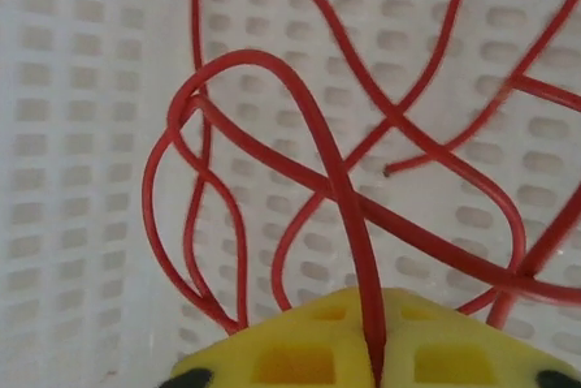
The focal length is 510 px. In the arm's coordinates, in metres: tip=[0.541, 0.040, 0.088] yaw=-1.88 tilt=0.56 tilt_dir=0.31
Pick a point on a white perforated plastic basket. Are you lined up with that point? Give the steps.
White perforated plastic basket: pixel (72, 39)
Going straight down, the gripper lands at: (443, 243)
Error right in the picture ≈ -0.107 m
Error up in the picture ≈ 0.059 m
Picture right, in the arm's axes = (cos(yaw), sin(yaw)) = (cos(-1.88), sin(-1.88)) = (-0.304, -0.953)
Picture up, in the arm's axes = (-sin(yaw), cos(yaw)) = (0.953, -0.304)
Move = error right × picture right + error up × picture up = -0.107 × (-0.304, -0.953) + 0.059 × (0.953, -0.304) = (0.089, 0.084) m
Goal = tip + move = (0.541, 0.040) + (0.089, 0.084) = (0.630, 0.124) m
Distance to move = √(0.089² + 0.084²) = 0.122 m
Lined up (within 0.02 m)? 0.122 ≥ 0.02, so no
